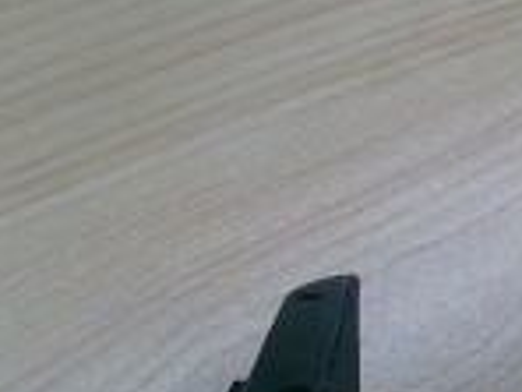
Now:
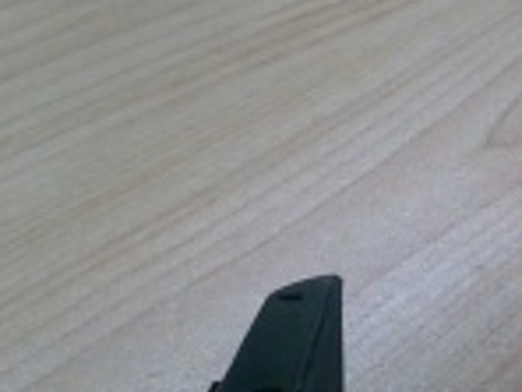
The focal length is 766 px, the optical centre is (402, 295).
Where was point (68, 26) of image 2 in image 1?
[281, 0]
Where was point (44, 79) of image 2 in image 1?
[258, 49]
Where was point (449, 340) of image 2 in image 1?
out of view
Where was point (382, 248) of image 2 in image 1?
out of view
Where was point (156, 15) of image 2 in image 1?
out of view
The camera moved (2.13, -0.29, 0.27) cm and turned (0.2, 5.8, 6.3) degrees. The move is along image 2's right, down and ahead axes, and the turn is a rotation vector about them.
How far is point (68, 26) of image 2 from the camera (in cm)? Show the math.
Same point in image 1: (281, 0)
Lens distortion: small
Corrected for the turn = (281, 0) rotated by (-0.2, -5.8, -6.3) degrees = (168, 16)
Shift in x = 168 - 68 = 100 px
Pixels from centre = 168 - 402 = -234 px
Depth = (focal length · move right - pixels from centre · move ahead) / shift = (766 · 2.13 - (-234) · 0.27) / 100 = (1631.58 - (-63.18)) / 100 = 1694.76 / 100 = 16.9 cm
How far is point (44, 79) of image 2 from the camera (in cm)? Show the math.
Same point in image 1: (258, 49)
Lens distortion: small
Corrected for the turn = (258, 49) rotated by (-0.2, -5.8, -6.3) degrees = (149, 68)
Shift in x = 149 - 44 = 105 px
Pixels from centre = 149 - 402 = -253 px
Depth = (focal length · move right - pixels from centre · move ahead) / shift = (766 · 2.13 - (-253) · 0.27) / 105 = (1631.58 - (-68.31)) / 105 = 1699.89 / 105 = 16.2 cm
